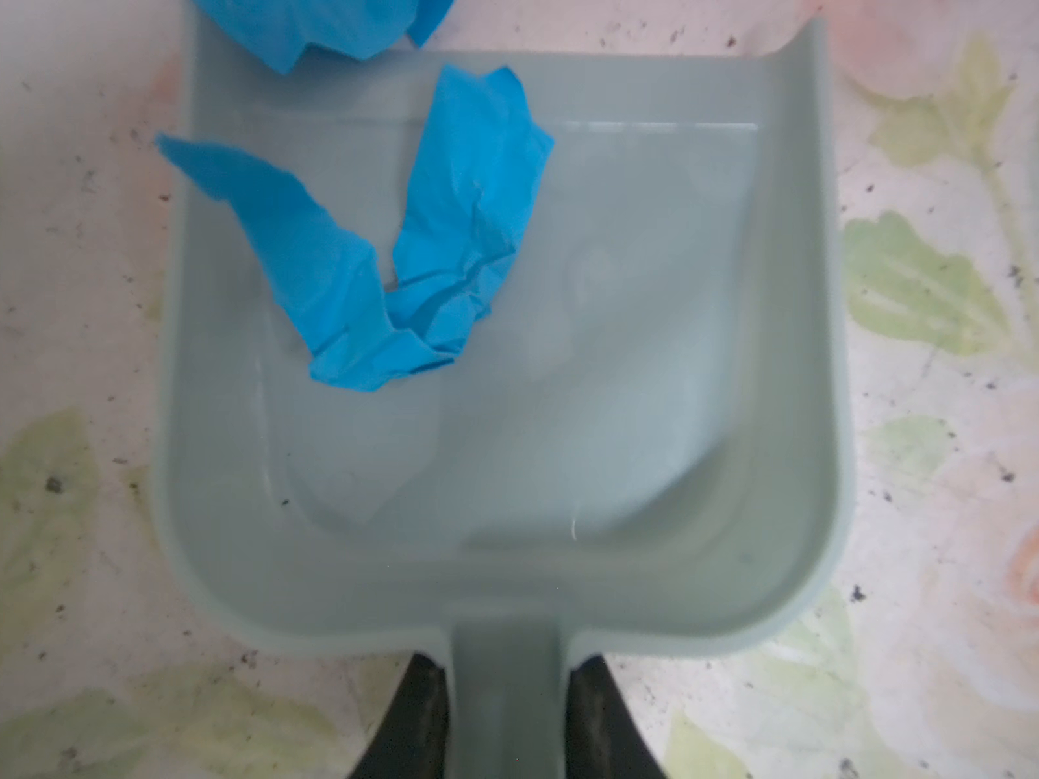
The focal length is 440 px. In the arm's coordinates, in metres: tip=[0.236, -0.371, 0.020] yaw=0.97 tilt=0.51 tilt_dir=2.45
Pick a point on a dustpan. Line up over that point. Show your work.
Dustpan: pixel (574, 419)
Spot straight below the gripper: (503, 612)
Offset right in the image ≈ 0.016 m
Offset up in the image ≈ 0.041 m
Image right, in the arm's axes = (cos(yaw), sin(yaw)) = (cos(0.97), sin(0.97)) = (0.565, 0.825)
Image up, in the arm's axes = (-sin(yaw), cos(yaw)) = (-0.825, 0.565)
Move = offset right × image right + offset up × image up = 0.016 × (0.565, 0.825) + 0.041 × (-0.825, 0.565) = (-0.025, 0.036) m
Goal = tip + move = (0.236, -0.371) + (-0.025, 0.036) = (0.211, -0.335) m
Distance to move = √((-0.025)² + 0.036²) = 0.044 m
Already lined up (within 0.02 m)? 0.044 ≥ 0.02, so no
